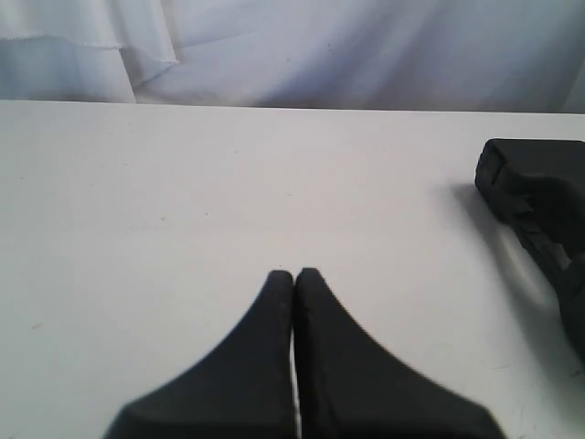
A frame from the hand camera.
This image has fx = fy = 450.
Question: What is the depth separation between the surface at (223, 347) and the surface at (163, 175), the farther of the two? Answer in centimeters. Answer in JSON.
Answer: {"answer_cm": 44.7}

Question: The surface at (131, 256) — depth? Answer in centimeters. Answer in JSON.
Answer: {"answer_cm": 40.6}

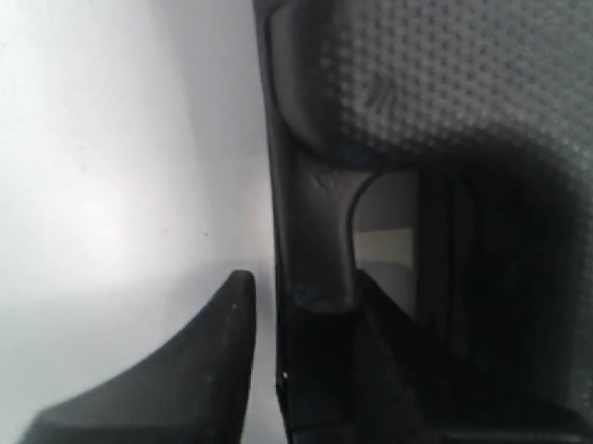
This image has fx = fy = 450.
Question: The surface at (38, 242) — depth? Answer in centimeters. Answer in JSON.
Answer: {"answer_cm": 12.5}

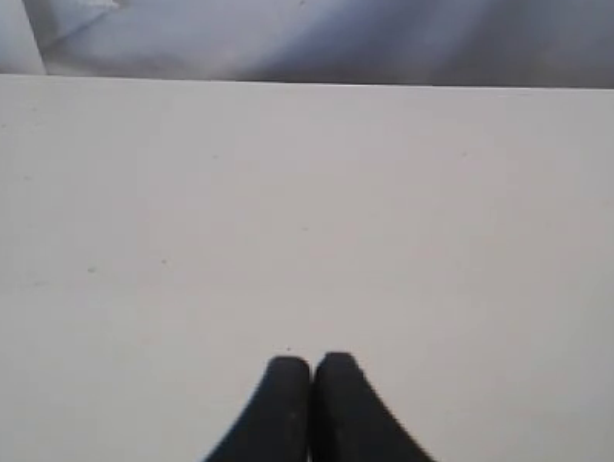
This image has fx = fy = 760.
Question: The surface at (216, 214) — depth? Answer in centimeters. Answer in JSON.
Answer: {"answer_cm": 50.3}

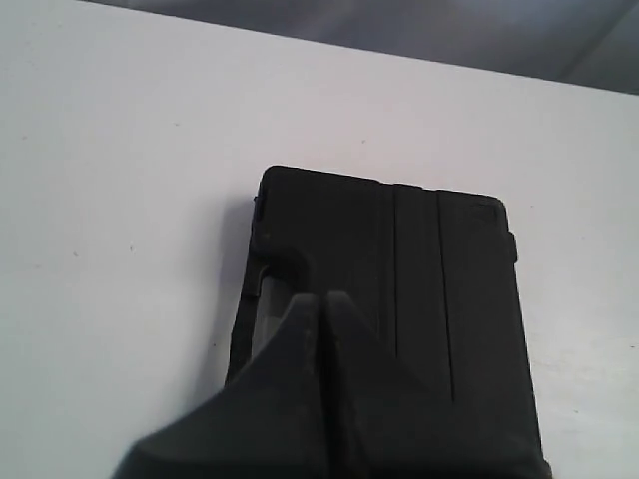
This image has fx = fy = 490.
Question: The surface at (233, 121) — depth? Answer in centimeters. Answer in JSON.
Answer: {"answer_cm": 51.3}

